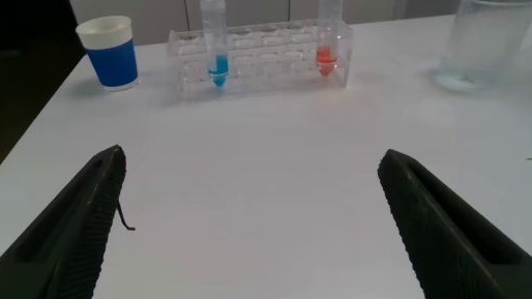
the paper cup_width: 0.06 m.
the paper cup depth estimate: 0.46 m.
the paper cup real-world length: 0.10 m.
